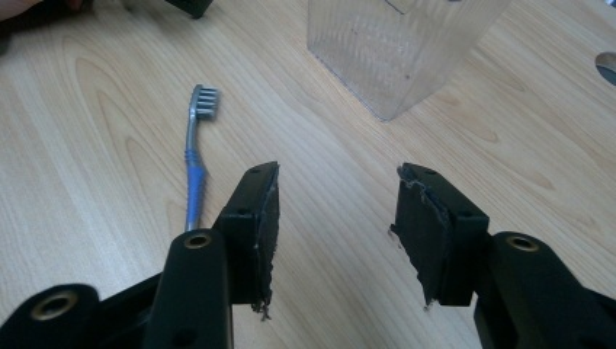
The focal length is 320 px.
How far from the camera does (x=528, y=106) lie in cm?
26.2

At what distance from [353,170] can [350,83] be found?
73 millimetres

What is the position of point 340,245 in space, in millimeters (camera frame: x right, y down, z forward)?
(21, 44, 198)

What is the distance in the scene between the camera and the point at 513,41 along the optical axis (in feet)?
0.975

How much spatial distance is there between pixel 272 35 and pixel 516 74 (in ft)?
0.716

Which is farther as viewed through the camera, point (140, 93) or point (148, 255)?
point (140, 93)

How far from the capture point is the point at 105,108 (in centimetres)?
22.7

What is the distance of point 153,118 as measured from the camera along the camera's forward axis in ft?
0.745

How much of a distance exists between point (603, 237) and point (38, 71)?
1.392 ft

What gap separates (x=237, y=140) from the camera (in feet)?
0.738

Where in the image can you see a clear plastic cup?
[403, 48]

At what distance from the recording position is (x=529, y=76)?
0.279 meters

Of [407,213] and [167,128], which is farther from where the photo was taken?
[167,128]

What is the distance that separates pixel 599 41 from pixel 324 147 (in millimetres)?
306

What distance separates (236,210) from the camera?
0.076m

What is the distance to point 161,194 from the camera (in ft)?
0.665

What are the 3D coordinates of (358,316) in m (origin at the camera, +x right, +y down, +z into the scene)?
(0.029, 0.082, 0.181)

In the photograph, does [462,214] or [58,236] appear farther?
[58,236]
